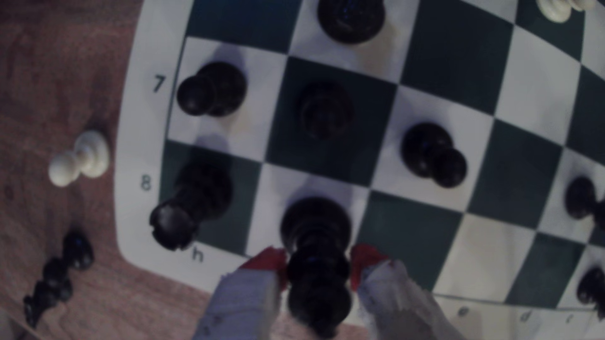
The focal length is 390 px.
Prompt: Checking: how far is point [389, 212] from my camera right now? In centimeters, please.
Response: Its depth is about 13.6 cm.

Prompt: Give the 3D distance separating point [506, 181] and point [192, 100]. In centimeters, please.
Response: Looks like 11.2 cm.

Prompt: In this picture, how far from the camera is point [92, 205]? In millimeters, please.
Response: Roughly 143 mm from the viewpoint.

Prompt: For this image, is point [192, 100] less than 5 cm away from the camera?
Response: Nope.

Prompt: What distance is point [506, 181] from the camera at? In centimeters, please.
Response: The depth is 13.1 cm.

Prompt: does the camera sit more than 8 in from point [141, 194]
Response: Nope.

